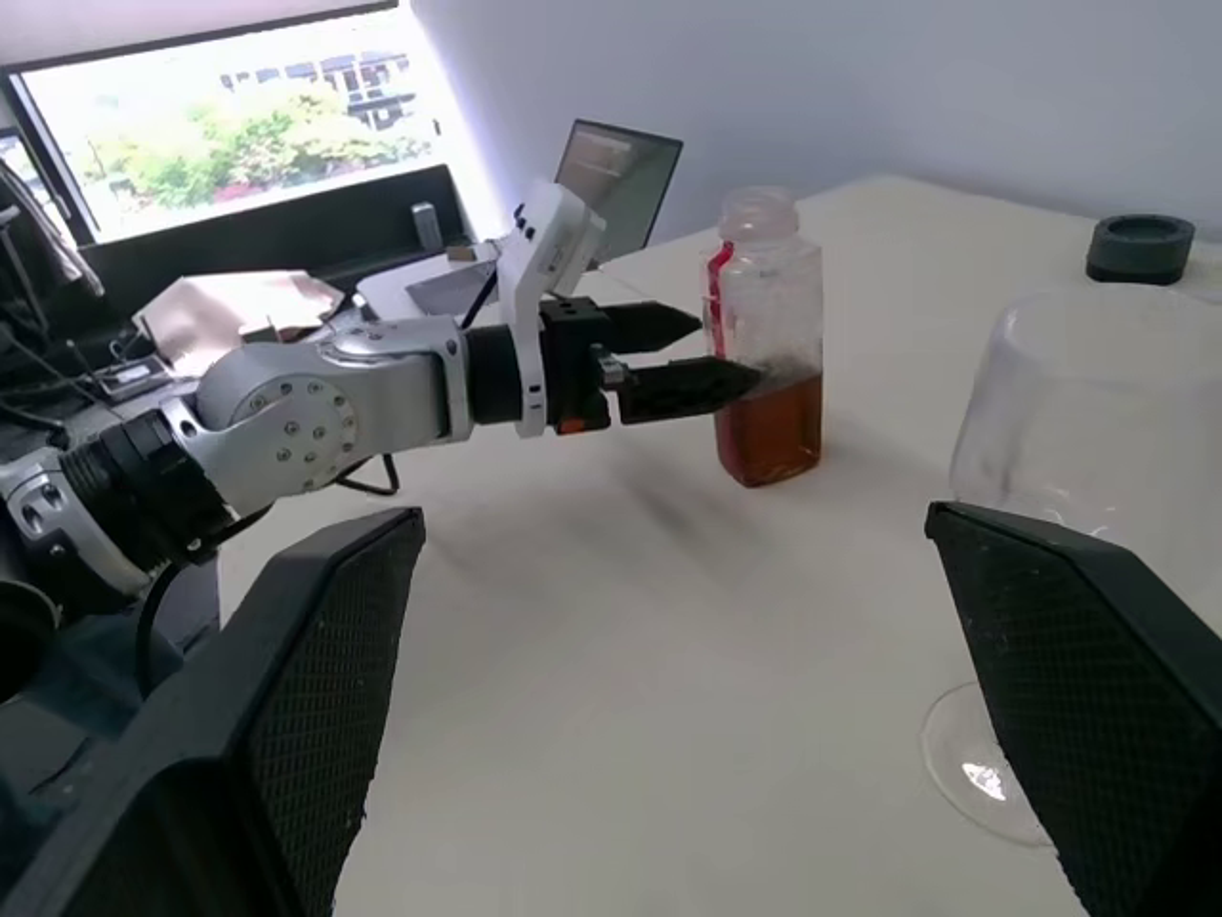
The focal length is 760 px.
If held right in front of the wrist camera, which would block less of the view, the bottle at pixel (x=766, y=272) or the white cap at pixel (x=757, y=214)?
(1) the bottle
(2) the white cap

2

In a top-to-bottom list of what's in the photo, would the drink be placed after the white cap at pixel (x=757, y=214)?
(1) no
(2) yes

2

